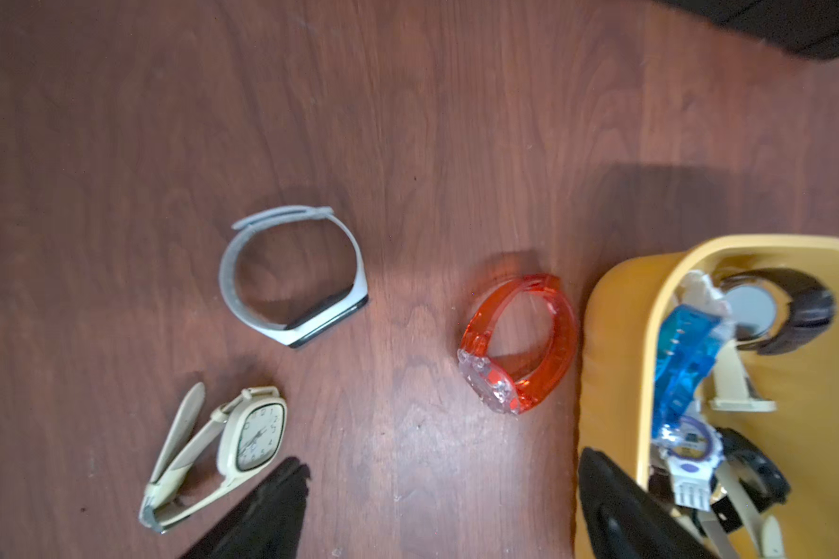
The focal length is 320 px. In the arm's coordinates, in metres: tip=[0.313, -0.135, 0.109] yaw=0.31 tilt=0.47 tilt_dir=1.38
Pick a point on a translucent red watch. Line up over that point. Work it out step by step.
Translucent red watch: at (508, 396)
Where the gripper would land: (411, 359)
Gap right in the picture ≈ 0.048 m
Gap up in the picture ≈ -0.012 m
Picture right, in the arm's axes = (cos(yaw), sin(yaw)) = (cos(0.31), sin(0.31)) = (0.952, 0.305)
Picture up, in the arm's axes = (-sin(yaw), cos(yaw)) = (-0.305, 0.952)
Move = gap right × picture right + gap up × picture up = 0.048 × (0.952, 0.305) + (-0.012) × (-0.305, 0.952) = (0.049, 0.003) m
Goal = tip + move = (0.313, -0.135) + (0.049, 0.003) = (0.362, -0.132) m
Length of the move = √(0.049² + 0.003²) = 0.049 m
Lined up already (within 0.02 m)? 0.049 ≥ 0.02, so no
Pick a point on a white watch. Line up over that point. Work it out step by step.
White watch: at (250, 420)
Where the gripper would land: (411, 359)
Gap right in the picture ≈ -0.078 m
Gap up in the picture ≈ -0.015 m
Picture right, in the arm's axes = (cos(yaw), sin(yaw)) = (cos(0.31), sin(0.31)) = (0.952, 0.305)
Picture up, in the arm's axes = (-sin(yaw), cos(yaw)) = (-0.305, 0.952)
Move = gap right × picture right + gap up × picture up = -0.078 × (0.952, 0.305) + (-0.015) × (-0.305, 0.952) = (-0.070, -0.038) m
Goal = tip + move = (0.313, -0.135) + (-0.070, -0.038) = (0.243, -0.173) m
Length of the move = √((-0.070)² + (-0.038)²) = 0.080 m
Lined up already (within 0.02 m)? 0.080 ≥ 0.02, so no
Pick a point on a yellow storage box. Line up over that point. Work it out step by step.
Yellow storage box: at (821, 380)
Where the gripper would land: (411, 359)
Gap right in the picture ≈ 0.249 m
Gap up in the picture ≈ -0.016 m
Picture right, in the arm's axes = (cos(yaw), sin(yaw)) = (cos(0.31), sin(0.31)) = (0.952, 0.305)
Picture up, in the arm's axes = (-sin(yaw), cos(yaw)) = (-0.305, 0.952)
Move = gap right × picture right + gap up × picture up = 0.249 × (0.952, 0.305) + (-0.016) × (-0.305, 0.952) = (0.242, 0.061) m
Goal = tip + move = (0.313, -0.135) + (0.242, 0.061) = (0.555, -0.074) m
Length of the move = √(0.242² + 0.061²) = 0.250 m
Lined up already (within 0.02 m)? 0.250 ≥ 0.02, so no
